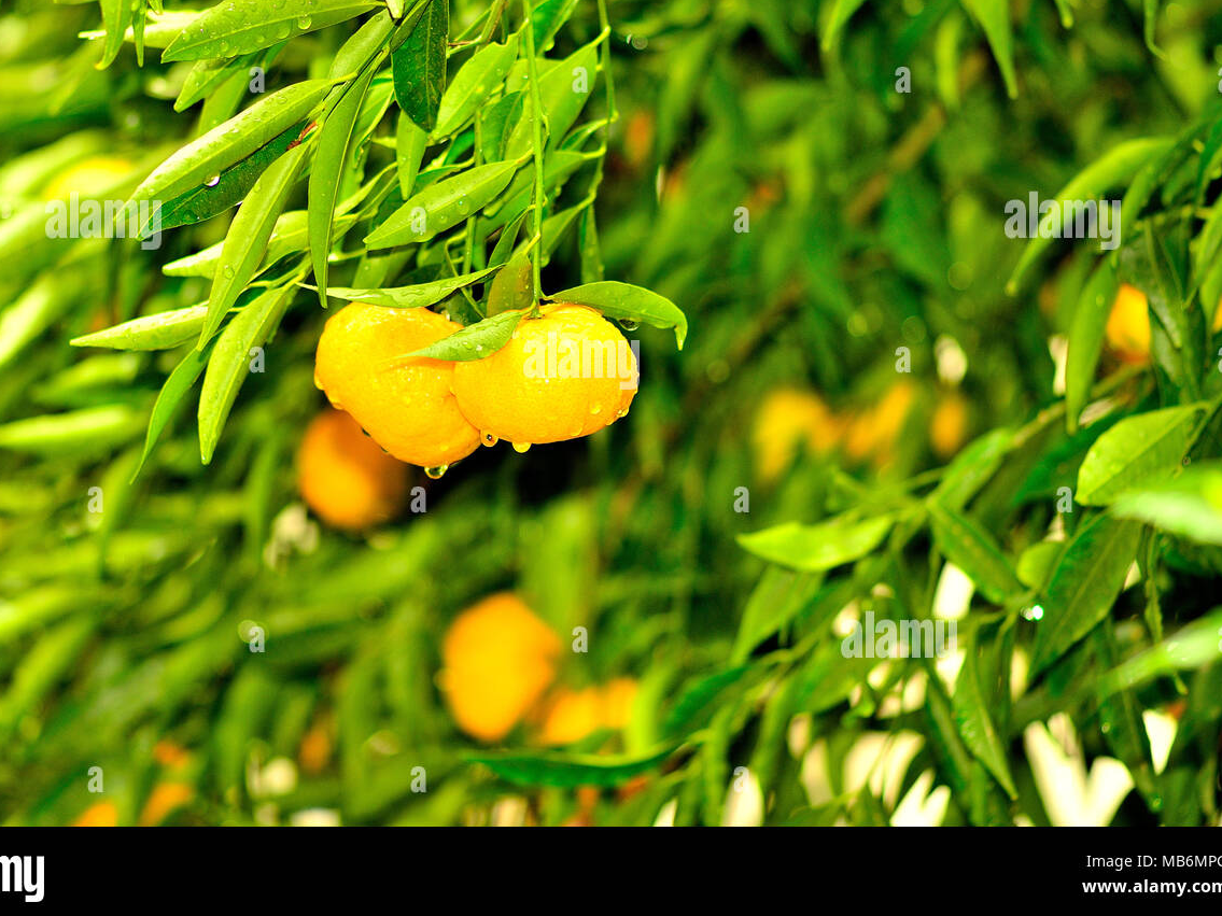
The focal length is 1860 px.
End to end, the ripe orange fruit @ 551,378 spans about 5.9 centimeters.
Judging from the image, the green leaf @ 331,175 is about 7.5 centimeters long.
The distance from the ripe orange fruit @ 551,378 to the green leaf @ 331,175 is 9.6 centimeters.
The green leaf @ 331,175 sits 59.6 centimeters from the camera.
